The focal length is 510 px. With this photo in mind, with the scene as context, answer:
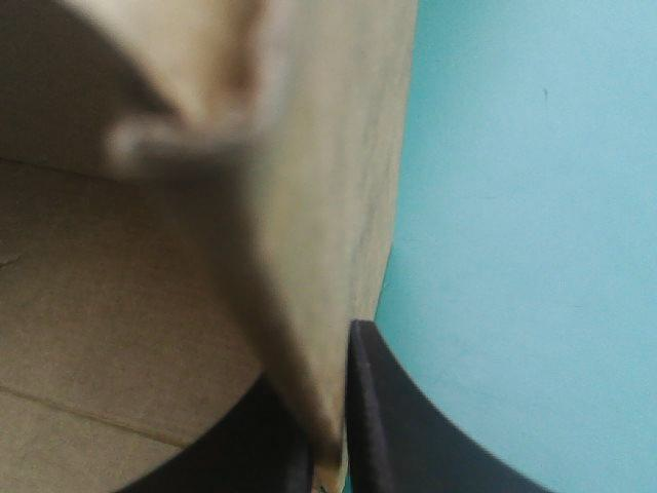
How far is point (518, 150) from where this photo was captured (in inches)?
9.07

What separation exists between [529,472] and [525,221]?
96 mm

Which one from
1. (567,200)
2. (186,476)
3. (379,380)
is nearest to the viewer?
(186,476)

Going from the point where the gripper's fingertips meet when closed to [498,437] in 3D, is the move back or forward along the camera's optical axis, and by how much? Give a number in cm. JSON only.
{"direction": "forward", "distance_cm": 5.9}

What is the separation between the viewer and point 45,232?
0.785 ft

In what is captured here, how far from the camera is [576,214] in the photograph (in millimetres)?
214

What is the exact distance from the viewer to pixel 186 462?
65mm

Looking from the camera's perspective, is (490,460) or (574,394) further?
(574,394)

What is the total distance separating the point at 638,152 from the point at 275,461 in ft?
0.72

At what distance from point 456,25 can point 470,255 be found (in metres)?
0.13

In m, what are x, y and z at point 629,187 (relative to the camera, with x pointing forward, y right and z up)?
(0.216, 0.127, 0.015)

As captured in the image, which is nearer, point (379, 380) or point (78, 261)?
point (379, 380)

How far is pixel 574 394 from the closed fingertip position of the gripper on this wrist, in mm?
111

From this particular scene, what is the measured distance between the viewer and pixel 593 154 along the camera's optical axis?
0.737 ft

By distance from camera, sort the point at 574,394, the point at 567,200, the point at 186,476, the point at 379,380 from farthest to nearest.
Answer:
the point at 567,200 → the point at 574,394 → the point at 379,380 → the point at 186,476

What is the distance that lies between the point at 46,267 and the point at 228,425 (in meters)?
0.19

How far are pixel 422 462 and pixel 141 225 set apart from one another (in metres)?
0.20

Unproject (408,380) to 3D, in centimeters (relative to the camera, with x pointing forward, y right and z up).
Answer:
(9.1, 1.4, -2.8)

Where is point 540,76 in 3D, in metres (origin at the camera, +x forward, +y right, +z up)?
(0.246, 0.102, 0.070)

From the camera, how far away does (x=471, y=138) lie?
23.6 centimetres

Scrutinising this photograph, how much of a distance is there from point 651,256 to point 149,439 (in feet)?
0.68

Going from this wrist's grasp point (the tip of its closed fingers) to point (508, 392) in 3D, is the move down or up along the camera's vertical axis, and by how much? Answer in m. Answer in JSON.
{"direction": "down", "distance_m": 0.030}

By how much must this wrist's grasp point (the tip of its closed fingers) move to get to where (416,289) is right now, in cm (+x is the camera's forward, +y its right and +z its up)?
(8.6, 3.5, 0.5)

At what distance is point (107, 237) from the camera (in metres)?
0.23

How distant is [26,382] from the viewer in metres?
0.21

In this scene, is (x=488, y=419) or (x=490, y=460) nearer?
(x=490, y=460)

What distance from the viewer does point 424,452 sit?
0.07 metres
